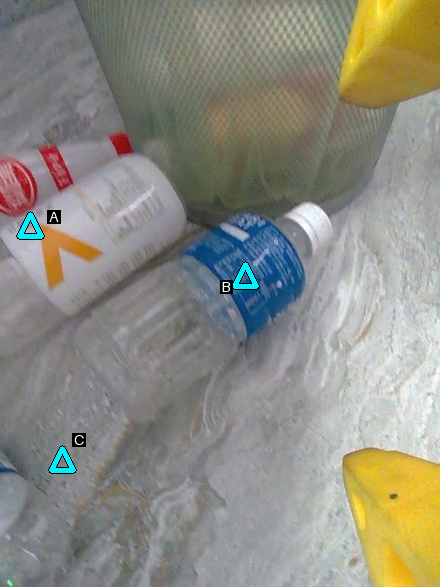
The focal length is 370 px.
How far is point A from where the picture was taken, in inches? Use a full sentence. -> Along the camera's viewing axis, point A is 8.3 inches out.
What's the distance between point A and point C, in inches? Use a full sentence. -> Point A and point C sit about 5.2 inches from each other.
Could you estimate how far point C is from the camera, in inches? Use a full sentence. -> The z-distance from the camera to point C is 8.0 inches.
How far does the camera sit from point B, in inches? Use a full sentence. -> Point B has a depth from the camera of 7.4 inches.
